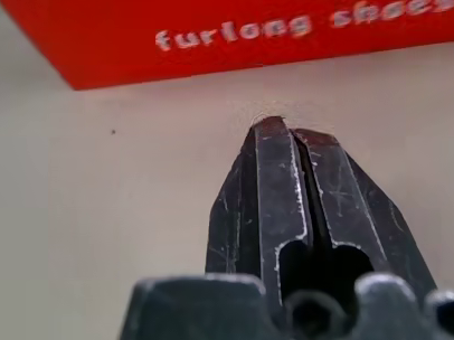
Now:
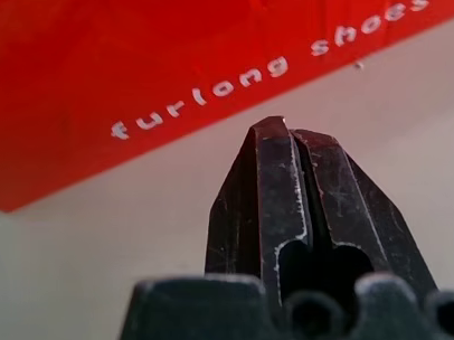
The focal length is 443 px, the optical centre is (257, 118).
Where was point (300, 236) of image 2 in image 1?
on the gripper
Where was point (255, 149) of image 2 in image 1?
on the gripper
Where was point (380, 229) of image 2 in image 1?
on the gripper
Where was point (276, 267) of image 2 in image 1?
on the gripper
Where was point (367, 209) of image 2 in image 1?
on the gripper
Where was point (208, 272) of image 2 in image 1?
on the gripper
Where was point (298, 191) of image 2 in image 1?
on the gripper
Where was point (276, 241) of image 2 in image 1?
on the gripper
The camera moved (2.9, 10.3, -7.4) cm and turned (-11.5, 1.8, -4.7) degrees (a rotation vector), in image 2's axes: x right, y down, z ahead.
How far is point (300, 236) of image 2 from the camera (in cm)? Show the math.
Same point in image 1: it moves with the camera, so can't triangulate
Depth ≈ 6.2 cm
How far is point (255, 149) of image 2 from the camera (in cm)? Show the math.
Same point in image 1: it moves with the camera, so can't triangulate
Depth ≈ 8.0 cm
